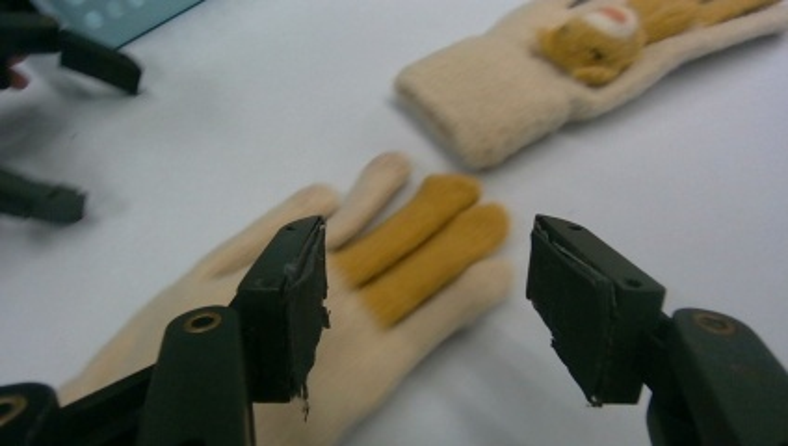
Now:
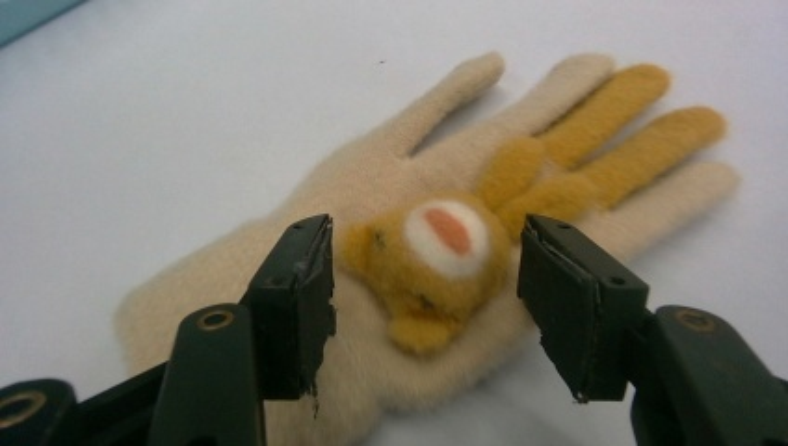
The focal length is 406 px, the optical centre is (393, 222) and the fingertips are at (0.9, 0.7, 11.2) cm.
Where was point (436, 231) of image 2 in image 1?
[607, 14]
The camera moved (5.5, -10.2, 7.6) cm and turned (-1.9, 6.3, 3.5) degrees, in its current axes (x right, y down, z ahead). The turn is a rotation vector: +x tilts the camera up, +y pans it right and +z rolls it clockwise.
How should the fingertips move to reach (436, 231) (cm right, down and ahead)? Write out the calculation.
Match in image 1: (607, 14)
Lens distortion: small
Without the rotation = (607, 14) rotated by (1.9, -6.3, -3.5) degrees = (543, -4)
Shift in y = -4 − 231 = -235 px
Pixels from centre = -4 − 222 = -226 px
Depth = (focal length × move down − pixels from centre × move ahead) / shift = (406 × (-10.2) − (-226) × 7.6) / (-235) = (-4141.2 − (-1717.6)) / (-235) = -2423.6 / (-235) = 10.3 cm
Right of the camera = (x − centre x) × depth / focal length = (436 − 393) × 10.3 / 406 = 1.1 cm
Down from the camera = (y − centre y) × depth / focal length = (231 − 222) × 10.3 / 406 = 0.2 cm
Offset = (right, down, depth) − fingertips = (1.1, 0.2, 10.3) − (0.9, 0.7, 11.2) = (0.2, -0.5, -0.9) cm
Between the fingers? yes
